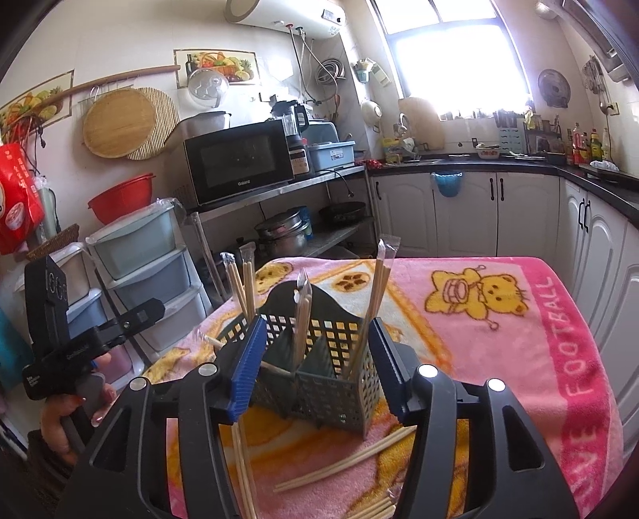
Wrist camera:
dist point (443, 70) to the dark perforated caddy located at (331, 383) in inches?
=> 88.9 in
How big is the depth gap between point (443, 70) and the dark perforated caddy located at (331, 383) in inches?
=> 44.5 in
Work out how far point (351, 457) is from the camera's viewpoint. Report lengths in inches.
=> 7.8 in
ok so point (187, 85) and point (286, 318), which one is further away from the camera in this shot
=> point (187, 85)
Given point (220, 300) and point (360, 456), return the one closer to the camera.
=> point (360, 456)
I want to know how far point (309, 107) is from the camera. Report lengths in inches.
=> 61.4 in
